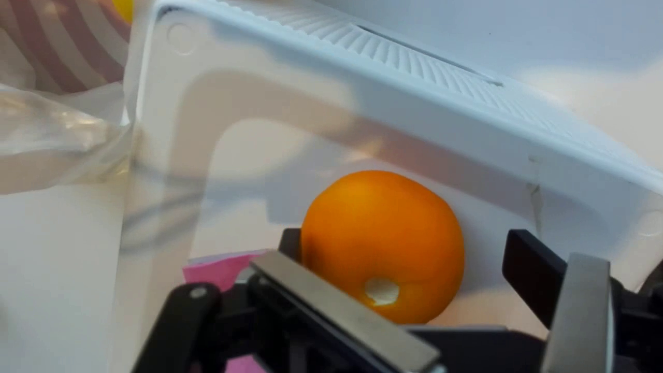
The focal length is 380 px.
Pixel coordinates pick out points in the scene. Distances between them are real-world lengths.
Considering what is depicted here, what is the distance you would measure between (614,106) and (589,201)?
170 mm

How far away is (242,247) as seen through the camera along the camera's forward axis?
8.72 inches

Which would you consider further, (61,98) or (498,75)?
(61,98)

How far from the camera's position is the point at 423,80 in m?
0.173

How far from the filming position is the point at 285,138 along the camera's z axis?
0.189 metres

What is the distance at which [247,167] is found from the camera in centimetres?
20.0

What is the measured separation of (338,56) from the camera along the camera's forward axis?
6.67 inches

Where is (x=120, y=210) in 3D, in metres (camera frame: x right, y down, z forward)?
(-0.228, 0.023, 0.409)

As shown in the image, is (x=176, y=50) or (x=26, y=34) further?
(x=26, y=34)

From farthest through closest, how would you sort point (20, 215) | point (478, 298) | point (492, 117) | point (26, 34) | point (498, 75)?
1. point (20, 215)
2. point (26, 34)
3. point (498, 75)
4. point (478, 298)
5. point (492, 117)

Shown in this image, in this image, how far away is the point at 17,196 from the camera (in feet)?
1.368

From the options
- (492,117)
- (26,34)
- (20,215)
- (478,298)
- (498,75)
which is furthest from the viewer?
(20,215)

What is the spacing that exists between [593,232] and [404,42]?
17.7 centimetres

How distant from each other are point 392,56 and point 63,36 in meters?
0.315

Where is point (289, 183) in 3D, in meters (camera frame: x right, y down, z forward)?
(-0.023, -0.003, 0.199)

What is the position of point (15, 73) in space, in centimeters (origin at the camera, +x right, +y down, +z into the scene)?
(-29.9, -10.9, 35.8)

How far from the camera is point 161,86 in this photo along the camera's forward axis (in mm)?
187

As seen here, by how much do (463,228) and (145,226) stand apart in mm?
178

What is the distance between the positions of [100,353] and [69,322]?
0.060 metres

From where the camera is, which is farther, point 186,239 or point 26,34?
point 26,34

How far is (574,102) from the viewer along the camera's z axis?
0.297 metres

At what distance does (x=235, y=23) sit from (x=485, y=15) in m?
0.201

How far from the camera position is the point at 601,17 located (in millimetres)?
273
